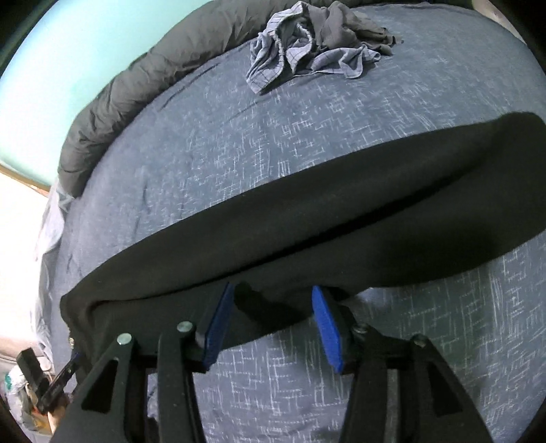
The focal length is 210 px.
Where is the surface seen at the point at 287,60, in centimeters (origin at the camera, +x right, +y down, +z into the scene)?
(1.9, -21.5, 19.8)

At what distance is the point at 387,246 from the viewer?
0.367ft

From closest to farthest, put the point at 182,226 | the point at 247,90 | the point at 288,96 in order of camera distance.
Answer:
the point at 182,226, the point at 288,96, the point at 247,90

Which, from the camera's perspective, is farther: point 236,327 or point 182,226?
point 182,226

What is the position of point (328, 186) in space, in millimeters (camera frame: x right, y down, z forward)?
(35, -28, 125)

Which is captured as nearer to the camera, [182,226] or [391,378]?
[391,378]

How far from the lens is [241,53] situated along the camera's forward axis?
35.9cm

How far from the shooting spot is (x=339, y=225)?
4.89 inches

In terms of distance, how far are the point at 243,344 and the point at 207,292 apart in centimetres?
4.9

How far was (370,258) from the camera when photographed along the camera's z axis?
0.116 metres

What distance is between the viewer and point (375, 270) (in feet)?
0.375

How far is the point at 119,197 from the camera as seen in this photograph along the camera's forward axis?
344mm

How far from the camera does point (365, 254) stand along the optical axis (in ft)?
0.384

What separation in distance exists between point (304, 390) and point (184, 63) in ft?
2.339

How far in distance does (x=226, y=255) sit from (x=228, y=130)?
0.178 metres

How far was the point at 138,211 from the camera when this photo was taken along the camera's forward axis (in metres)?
0.281

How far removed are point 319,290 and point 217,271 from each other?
0.078m
